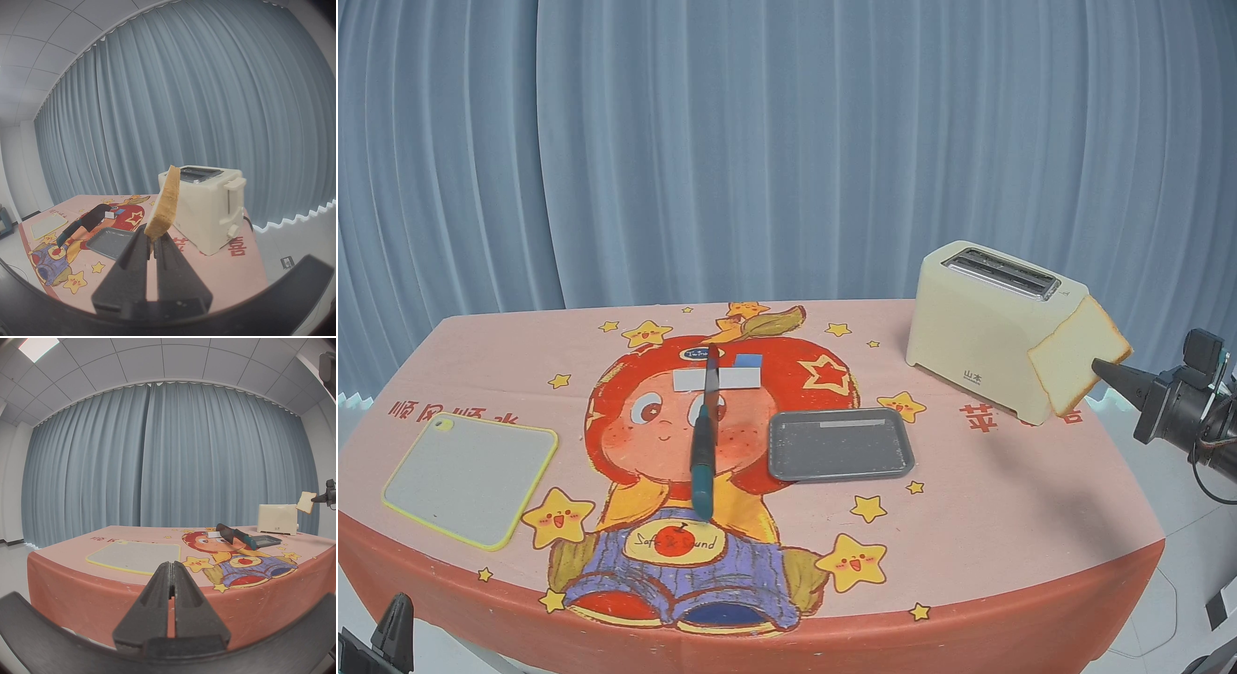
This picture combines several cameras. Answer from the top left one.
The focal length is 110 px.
> Find the distance between the toaster @ column 206, row 210 and the camera. I need it in inches.
Depth: 7.6 in.
> Please give distance of the toaster @ column 206, row 210 from the point at column 244, row 109. I need it in inches.
Approximately 37.8 in.
> Depth estimate for the point at column 104, row 99, please. I need it in inches.
The point at column 104, row 99 sits about 42.2 in away.
> camera-to-point at column 138, row 156 minus camera-to-point at column 206, row 108 (inches)?
Estimated 10.9 in.
> Judge whether the point at column 95, row 184 lies more than 30 in away from the camera.
yes
> Which one is more in the foreground, the point at column 140, row 109 or the point at column 75, row 104?
The point at column 140, row 109 is closer to the camera.
> What is the distance between the camera and the point at column 244, row 109 (inches)?
The depth is 30.2 in.
> Distance between the point at column 140, row 109 and the point at column 75, row 104 please
I need it in inches.
Best guess: 47.3 in.
